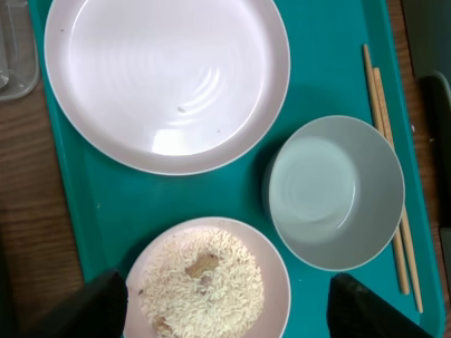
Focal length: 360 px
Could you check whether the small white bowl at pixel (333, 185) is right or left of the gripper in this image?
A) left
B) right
B
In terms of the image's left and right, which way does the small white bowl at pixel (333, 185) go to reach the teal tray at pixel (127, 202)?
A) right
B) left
B
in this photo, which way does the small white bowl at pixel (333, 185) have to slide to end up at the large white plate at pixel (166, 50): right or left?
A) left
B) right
A
